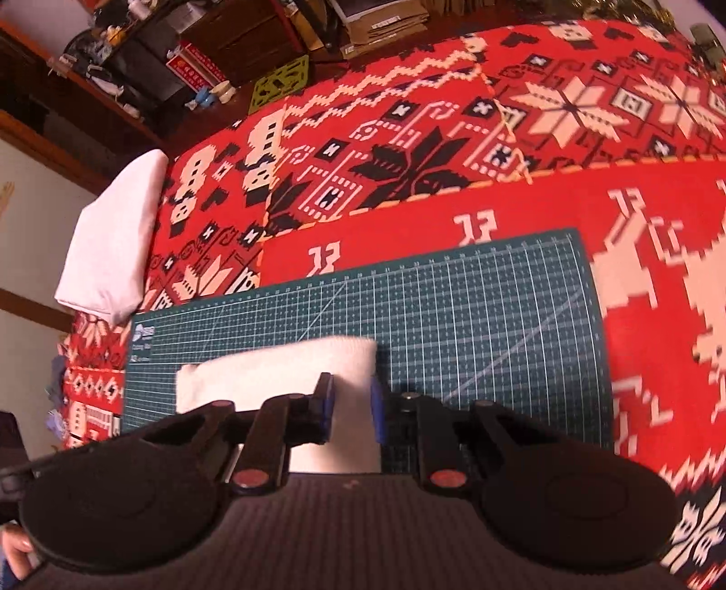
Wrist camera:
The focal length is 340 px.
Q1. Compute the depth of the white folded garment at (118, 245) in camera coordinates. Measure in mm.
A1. 378

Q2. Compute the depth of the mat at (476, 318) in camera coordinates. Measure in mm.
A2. 189

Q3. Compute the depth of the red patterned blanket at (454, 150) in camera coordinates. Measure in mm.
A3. 234

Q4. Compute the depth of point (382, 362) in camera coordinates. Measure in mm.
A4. 207

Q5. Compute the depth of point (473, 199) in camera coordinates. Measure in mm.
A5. 215

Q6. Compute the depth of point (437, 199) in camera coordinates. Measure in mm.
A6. 228

